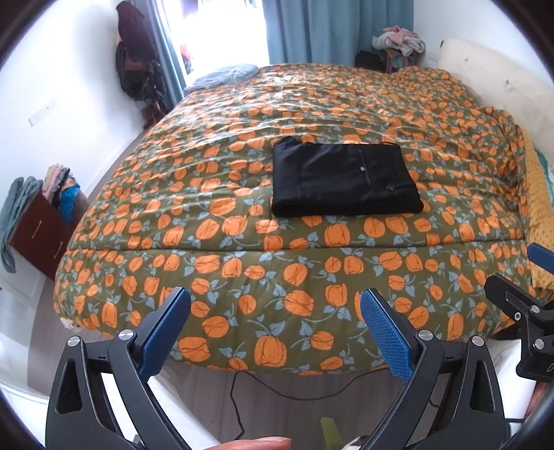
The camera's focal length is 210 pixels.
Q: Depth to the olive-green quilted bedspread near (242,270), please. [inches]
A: About 13.0 inches.
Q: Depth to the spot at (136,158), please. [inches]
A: About 25.6 inches.
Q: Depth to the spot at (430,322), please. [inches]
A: About 9.6 inches.
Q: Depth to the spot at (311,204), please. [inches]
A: About 14.7 inches.
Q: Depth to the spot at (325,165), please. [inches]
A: About 17.2 inches.
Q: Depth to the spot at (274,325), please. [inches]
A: About 10.9 inches.
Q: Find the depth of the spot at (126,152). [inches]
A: About 72.8 inches.
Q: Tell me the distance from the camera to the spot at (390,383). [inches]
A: About 20.3 inches.
